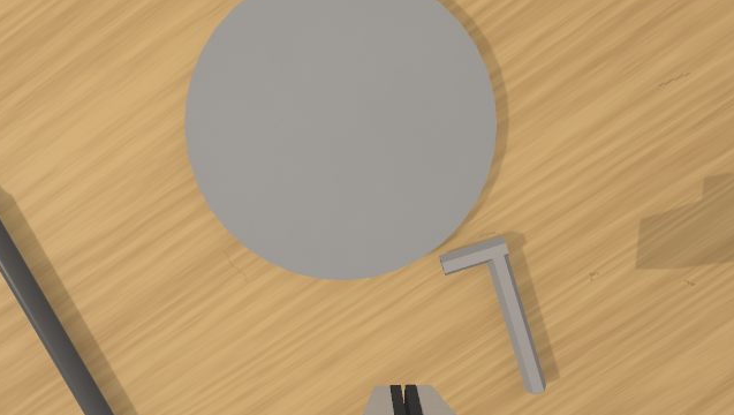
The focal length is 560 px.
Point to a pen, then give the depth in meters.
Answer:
[47,325], 0.181 meters

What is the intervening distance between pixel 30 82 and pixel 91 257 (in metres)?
0.06

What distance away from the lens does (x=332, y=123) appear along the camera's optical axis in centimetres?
17.3

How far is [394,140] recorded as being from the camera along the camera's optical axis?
174 mm

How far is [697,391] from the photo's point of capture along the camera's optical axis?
19.1 cm

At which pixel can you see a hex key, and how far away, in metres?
(507, 302), 0.180 metres

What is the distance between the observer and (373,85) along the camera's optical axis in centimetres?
17.1

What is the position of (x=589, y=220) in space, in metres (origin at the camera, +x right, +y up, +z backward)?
(0.073, -0.004, -0.182)

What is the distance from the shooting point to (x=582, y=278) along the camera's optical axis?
0.18 meters

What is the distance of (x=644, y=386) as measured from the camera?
191 mm

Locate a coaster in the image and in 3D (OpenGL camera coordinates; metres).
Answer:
(340,122), at (-0.008, 0.027, -0.173)

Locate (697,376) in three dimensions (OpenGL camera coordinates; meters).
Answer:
(0.112, -0.057, -0.191)

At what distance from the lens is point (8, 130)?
0.18 meters

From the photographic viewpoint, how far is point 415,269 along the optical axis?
185 millimetres
